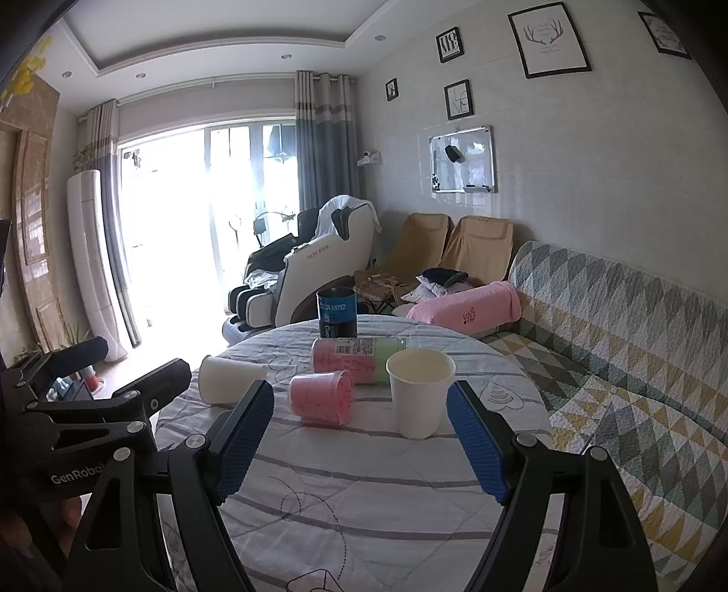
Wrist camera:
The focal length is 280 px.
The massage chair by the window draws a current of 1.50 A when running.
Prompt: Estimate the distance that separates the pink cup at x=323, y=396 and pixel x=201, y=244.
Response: 2.83 m.

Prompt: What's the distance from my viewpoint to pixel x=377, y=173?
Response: 2.56 m.

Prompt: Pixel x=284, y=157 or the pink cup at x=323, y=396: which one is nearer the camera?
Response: The pink cup at x=323, y=396.

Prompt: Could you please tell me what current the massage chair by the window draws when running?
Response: 1.50 A

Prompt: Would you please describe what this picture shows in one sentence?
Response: A robotic gripper with blue-lined fingers reaches toward a cloth-covered round table holding several cups and containers, in a living room with a sofa, a massage chair, folding chairs and framed pictures on the wall.

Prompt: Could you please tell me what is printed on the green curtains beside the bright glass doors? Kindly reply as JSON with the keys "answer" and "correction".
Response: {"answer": null, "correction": "The curtains beside the glass doors are not green; they are mostly grey, with no printed text that can be made out."}

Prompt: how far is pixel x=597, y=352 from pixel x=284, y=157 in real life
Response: 3.11 m.

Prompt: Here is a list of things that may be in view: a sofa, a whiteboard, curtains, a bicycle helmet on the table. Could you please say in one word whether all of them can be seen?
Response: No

